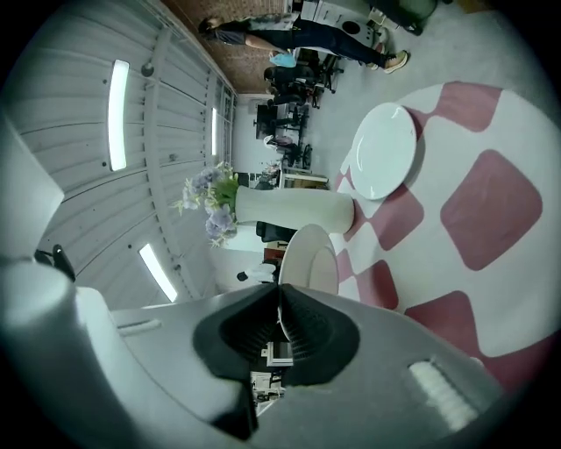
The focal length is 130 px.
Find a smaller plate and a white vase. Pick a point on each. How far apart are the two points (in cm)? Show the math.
Smaller plate: pixel (384, 144), depth ≈ 14.4 cm
White vase: pixel (287, 208), depth ≈ 24.8 cm
Offset in the image plane ≈ 15.9 cm
Depth offset = 24.8 − 14.4 = 10.4 cm
Straight-line distance = √(offset in the image plane² + depth offset²) = √(15.9² + 10.4²) = 19.0 cm
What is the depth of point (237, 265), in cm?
404.9
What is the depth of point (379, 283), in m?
0.156
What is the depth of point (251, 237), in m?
4.396
